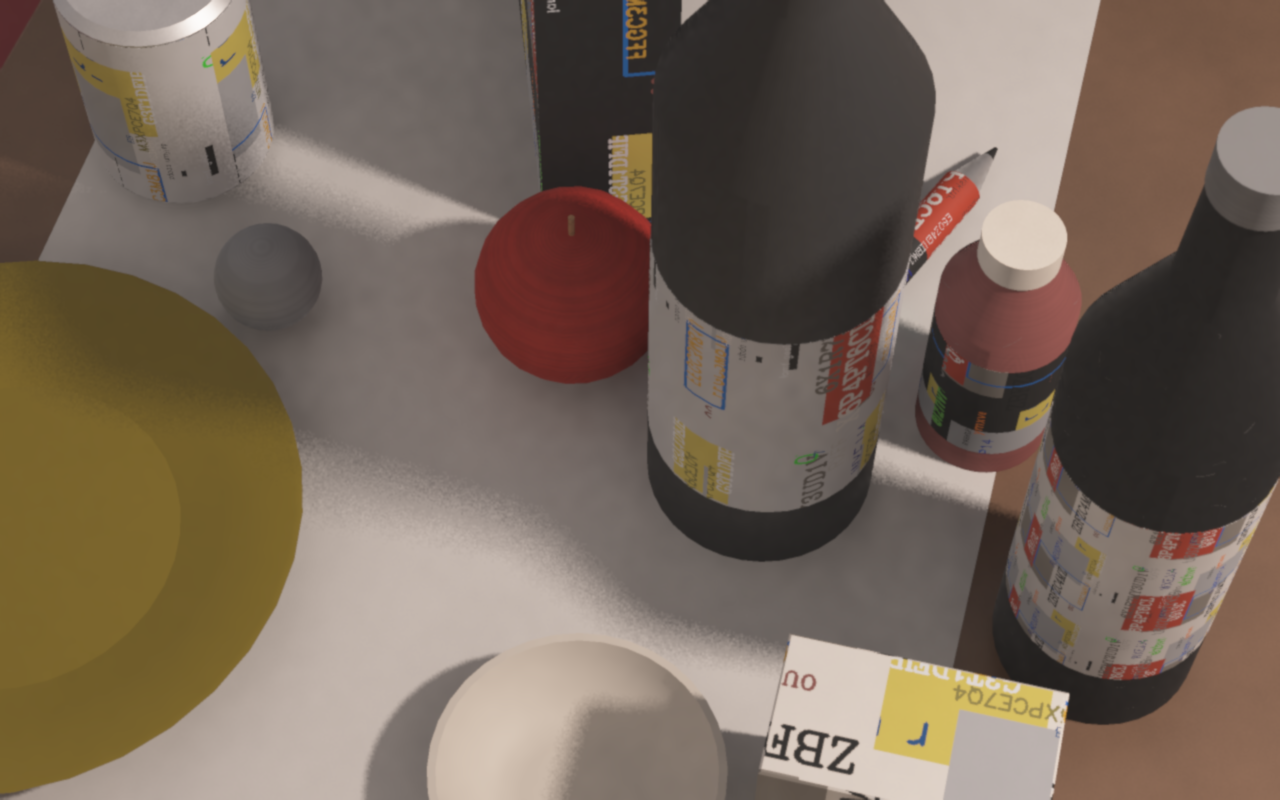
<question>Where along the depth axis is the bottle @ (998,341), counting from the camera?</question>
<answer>893 mm</answer>
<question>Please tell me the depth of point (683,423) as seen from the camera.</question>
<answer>885 mm</answer>
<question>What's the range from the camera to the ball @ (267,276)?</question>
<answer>967 mm</answer>
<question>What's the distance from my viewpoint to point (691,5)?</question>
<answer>1089 mm</answer>
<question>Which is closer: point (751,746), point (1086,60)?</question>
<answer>Point (751,746)</answer>
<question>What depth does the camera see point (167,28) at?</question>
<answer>940 mm</answer>
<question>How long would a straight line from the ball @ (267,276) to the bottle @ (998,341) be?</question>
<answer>285 mm</answer>
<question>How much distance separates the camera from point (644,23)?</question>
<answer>915 mm</answer>
